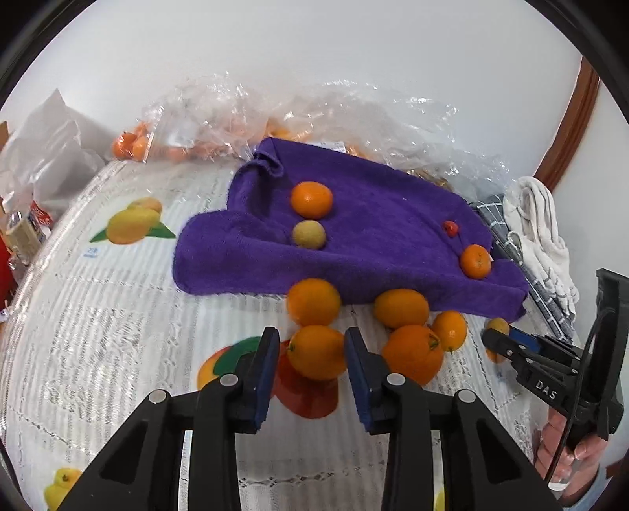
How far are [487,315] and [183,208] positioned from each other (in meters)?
0.331

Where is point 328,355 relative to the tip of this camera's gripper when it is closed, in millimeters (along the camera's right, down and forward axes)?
(9, 7, -14)

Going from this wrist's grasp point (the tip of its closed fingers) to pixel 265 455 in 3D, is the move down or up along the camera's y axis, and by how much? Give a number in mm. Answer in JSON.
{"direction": "down", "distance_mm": 60}

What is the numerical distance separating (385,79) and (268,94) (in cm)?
19.6

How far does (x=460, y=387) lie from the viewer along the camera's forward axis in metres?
0.150

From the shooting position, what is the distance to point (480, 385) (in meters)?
0.154

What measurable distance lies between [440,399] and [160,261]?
0.625ft

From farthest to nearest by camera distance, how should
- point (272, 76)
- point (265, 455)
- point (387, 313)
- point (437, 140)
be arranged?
point (437, 140), point (272, 76), point (387, 313), point (265, 455)

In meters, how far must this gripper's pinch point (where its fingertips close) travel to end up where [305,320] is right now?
0.012

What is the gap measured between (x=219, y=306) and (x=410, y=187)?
1.003 feet

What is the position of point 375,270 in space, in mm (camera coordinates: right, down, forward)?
(43, -1, 161)

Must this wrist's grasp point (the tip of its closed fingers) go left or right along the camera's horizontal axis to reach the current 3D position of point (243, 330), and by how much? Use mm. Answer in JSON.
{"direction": "left", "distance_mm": 42}

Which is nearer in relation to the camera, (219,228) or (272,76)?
(219,228)

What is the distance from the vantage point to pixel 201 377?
117mm

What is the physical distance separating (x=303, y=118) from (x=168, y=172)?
7.45 inches

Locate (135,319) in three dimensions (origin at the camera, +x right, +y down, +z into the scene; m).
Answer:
(-0.113, 0.031, 0.124)

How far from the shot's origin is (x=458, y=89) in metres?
0.296

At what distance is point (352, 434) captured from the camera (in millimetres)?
116

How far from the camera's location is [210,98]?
23.1 cm

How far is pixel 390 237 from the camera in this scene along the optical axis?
0.245 m

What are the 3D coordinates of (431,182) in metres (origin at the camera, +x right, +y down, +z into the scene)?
(0.192, -0.143, 0.334)

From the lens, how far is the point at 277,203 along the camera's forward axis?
0.232 meters

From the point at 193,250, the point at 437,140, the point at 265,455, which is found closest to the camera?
the point at 265,455

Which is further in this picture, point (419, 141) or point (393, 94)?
point (419, 141)

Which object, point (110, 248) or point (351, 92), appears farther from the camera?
point (351, 92)

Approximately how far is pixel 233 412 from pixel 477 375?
20.0cm

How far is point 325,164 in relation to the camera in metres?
0.292
